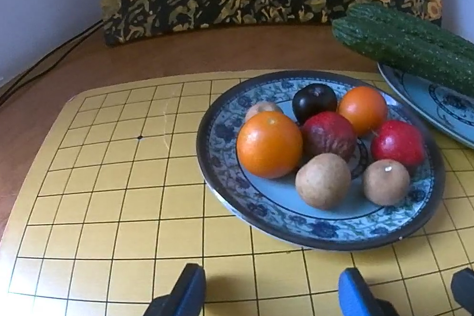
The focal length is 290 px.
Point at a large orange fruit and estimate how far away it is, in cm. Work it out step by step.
Location: (268, 144)
Edge pixels: (269, 111), (269, 179)
Apparent size = 179 - 111 = 68 px
Real size ≈ 3.3 cm
Depth = focal length × real size / apparent size = 290 × 3.3 / 68 = 14.1 cm
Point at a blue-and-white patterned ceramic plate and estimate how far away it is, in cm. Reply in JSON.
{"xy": [419, 205], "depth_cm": 13.9}
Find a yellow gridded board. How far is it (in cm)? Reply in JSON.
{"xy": [114, 205], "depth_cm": 14.5}
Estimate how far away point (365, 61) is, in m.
0.264
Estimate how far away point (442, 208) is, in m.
0.151
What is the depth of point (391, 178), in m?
0.130
